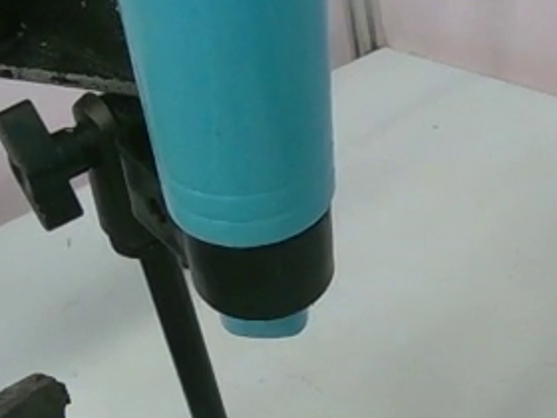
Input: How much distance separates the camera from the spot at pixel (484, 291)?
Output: The depth is 56.4 cm.
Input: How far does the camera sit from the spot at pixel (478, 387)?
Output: It's about 48.8 cm away.
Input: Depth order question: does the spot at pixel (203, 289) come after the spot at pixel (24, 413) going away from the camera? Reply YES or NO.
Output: YES
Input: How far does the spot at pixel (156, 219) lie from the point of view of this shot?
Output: That's 19.5 cm.
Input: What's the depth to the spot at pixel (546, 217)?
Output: The spot at pixel (546, 217) sits about 62.4 cm away.
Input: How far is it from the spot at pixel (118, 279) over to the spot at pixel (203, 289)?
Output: I'd say 51.4 cm.
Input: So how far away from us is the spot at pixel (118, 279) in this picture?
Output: Roughly 66.6 cm.
